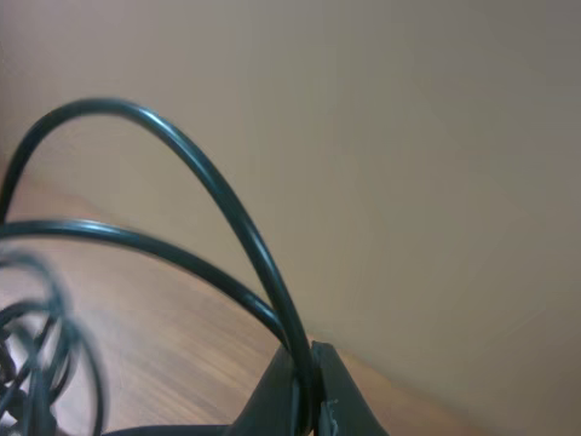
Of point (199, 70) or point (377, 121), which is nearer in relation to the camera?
point (377, 121)

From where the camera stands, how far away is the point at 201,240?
779 mm

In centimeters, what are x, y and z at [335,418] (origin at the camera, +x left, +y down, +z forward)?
(-0.7, 3.0, 5.9)

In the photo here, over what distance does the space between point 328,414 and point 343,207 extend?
571 millimetres

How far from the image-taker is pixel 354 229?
62.9cm

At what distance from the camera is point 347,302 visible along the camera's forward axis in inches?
26.92

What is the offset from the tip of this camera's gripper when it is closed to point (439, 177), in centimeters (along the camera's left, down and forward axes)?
(-20.6, -9.2, 44.6)

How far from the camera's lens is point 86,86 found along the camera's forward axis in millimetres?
760

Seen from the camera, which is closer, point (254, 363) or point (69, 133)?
point (254, 363)

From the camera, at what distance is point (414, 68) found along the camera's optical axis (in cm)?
50.7

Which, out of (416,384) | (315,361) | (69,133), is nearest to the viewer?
(315,361)

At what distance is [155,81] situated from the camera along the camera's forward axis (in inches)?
27.10

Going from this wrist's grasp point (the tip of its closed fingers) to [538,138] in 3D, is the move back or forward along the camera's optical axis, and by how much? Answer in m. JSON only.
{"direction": "forward", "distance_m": 0.376}

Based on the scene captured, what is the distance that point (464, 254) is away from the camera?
563 mm

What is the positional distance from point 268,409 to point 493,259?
0.57 meters

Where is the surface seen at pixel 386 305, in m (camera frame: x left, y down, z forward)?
(-0.163, 0.147, 0.652)

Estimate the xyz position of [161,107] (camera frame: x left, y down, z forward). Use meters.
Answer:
(0.226, -0.196, 0.703)

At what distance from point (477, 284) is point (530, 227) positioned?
114 mm

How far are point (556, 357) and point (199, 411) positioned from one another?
1.722ft

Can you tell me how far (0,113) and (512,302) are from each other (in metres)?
1.09

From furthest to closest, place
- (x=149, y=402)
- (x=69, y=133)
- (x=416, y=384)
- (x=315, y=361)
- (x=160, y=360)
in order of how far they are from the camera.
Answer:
(x=69, y=133) > (x=416, y=384) > (x=160, y=360) > (x=149, y=402) > (x=315, y=361)

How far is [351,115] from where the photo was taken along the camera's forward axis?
22.24 inches

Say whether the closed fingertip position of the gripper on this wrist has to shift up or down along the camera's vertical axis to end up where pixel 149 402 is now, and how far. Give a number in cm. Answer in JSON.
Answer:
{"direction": "down", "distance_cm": 22.2}

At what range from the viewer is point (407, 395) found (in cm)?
66.1

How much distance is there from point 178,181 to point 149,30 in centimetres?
25.8

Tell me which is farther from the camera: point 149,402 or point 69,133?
point 69,133

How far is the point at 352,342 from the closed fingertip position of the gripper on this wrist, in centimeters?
65.4
